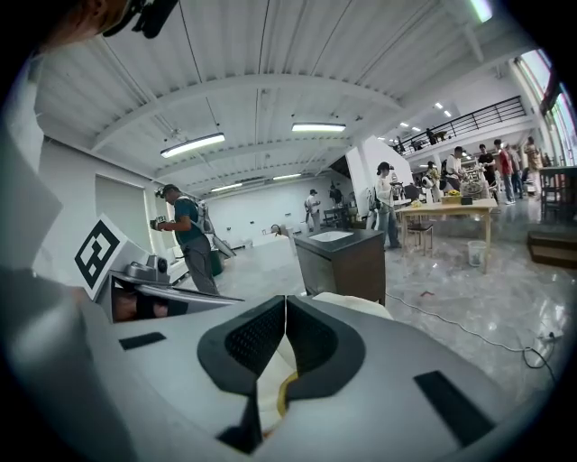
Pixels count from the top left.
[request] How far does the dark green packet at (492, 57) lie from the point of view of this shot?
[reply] Not in view.
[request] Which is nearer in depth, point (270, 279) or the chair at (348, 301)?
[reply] The chair at (348, 301).
